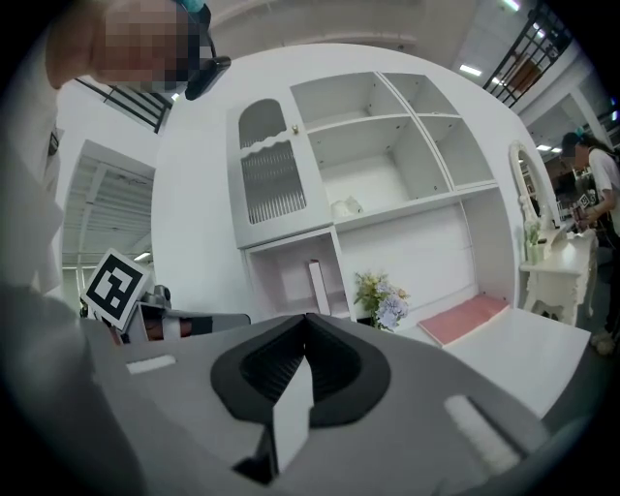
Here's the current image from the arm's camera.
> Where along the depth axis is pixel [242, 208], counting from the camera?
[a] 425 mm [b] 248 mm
a
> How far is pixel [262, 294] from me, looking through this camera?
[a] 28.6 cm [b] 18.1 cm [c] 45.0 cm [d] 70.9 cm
c
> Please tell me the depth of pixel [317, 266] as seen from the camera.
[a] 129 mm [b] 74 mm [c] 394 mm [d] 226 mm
c
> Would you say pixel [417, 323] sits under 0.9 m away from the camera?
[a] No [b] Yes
b
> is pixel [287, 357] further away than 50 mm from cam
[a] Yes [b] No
a
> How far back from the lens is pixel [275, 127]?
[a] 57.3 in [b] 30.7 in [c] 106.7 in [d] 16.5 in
d
